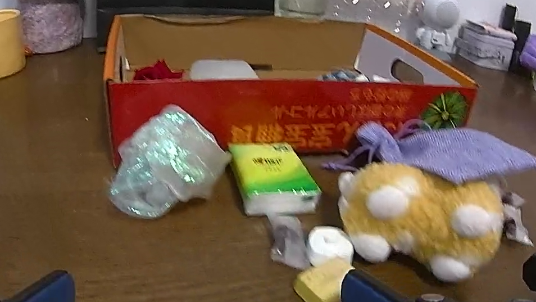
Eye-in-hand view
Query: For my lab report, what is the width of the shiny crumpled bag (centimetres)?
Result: 7.2 centimeters
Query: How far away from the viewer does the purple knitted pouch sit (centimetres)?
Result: 23.9 centimeters
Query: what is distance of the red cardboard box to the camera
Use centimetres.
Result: 31.2 centimeters
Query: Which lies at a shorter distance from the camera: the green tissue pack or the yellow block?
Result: the yellow block
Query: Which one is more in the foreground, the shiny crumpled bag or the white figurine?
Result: the shiny crumpled bag
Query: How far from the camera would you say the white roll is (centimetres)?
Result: 23.9 centimeters
